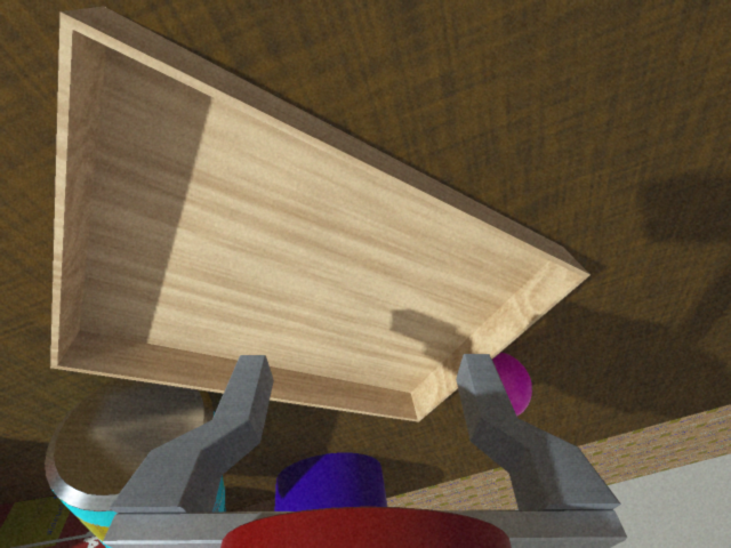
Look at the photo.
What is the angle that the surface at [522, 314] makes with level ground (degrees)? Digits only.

90

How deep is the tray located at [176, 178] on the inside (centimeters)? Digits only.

1.9

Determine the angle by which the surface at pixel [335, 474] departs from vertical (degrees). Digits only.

0

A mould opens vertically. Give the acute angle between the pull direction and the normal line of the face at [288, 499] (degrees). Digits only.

90

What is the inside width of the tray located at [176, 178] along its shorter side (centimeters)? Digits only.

13.1

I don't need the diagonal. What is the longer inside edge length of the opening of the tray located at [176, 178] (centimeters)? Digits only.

18.8

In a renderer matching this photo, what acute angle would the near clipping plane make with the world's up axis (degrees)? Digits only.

49

